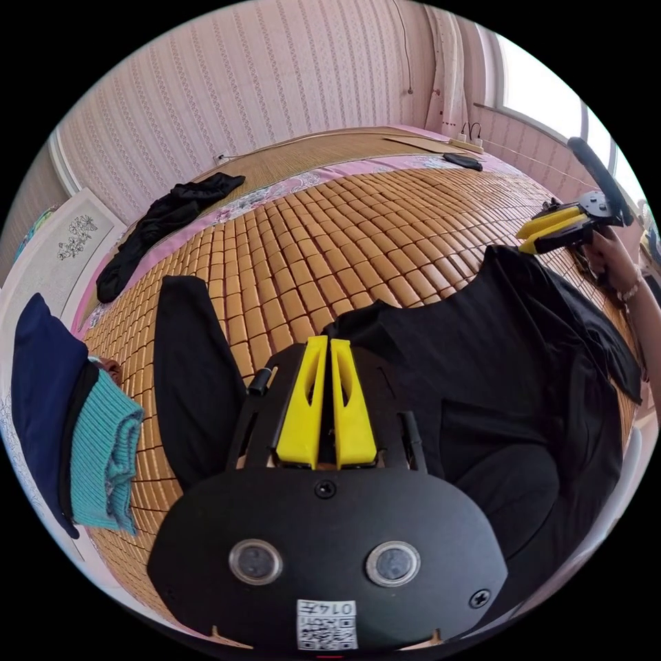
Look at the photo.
Of the pair the point at <226, 212> and the point at <357, 313>, the one farther out is the point at <226, 212>.
Of the pair the point at <251, 256> and the point at <425, 280>, the one farther out is the point at <251, 256>.
Of the pair the point at <427, 440> and the point at <410, 331>, the one farther out is the point at <410, 331>.
The point at <215, 348> is at a depth of nineteen centimetres.
The point at <251, 256> lies at a distance from the point at <425, 280> of about twenty-seven centimetres.
In the real scene, the point at <410, 331> and the point at <357, 313> are separated by six centimetres, point to point.
